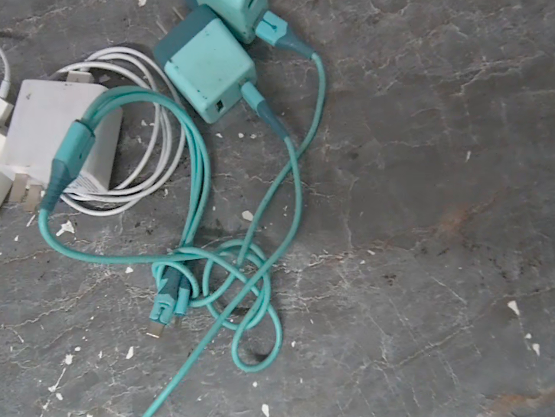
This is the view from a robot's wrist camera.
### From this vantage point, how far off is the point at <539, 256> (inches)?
8.7 in.

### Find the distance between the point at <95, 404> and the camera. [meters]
0.227 m.

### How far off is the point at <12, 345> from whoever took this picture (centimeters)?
23.7 cm.

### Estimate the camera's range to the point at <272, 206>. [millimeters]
239 mm.

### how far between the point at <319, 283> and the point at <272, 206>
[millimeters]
51 mm.

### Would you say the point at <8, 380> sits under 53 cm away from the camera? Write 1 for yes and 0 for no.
1

